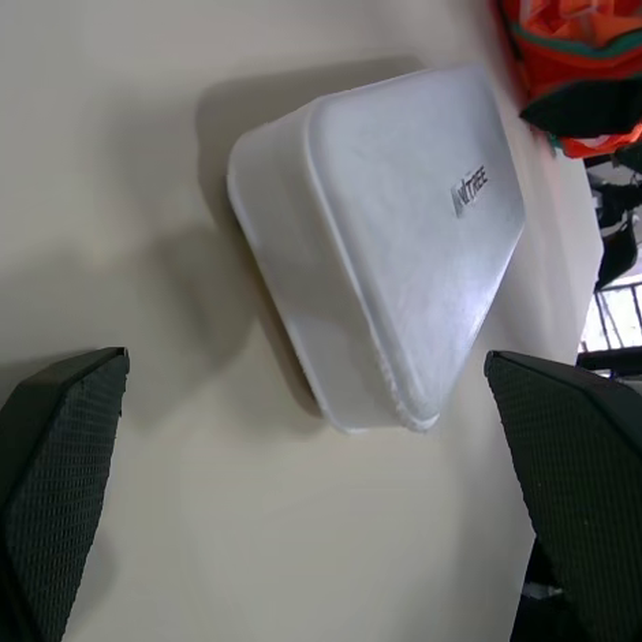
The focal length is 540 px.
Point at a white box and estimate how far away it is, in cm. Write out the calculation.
Location: (379, 201)
Endpoints: (345, 91), (440, 409)
Apparent span = sqrt((440 - 345)^2 + (409 - 91)^2) = 332 px
True span ≈ 7.6 cm
Depth = focal length * true span / apparent span = 540 * 7.6 / 332 = 12.4 cm
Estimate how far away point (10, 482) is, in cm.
6.1
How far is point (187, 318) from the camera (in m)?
0.117
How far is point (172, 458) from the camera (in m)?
0.108
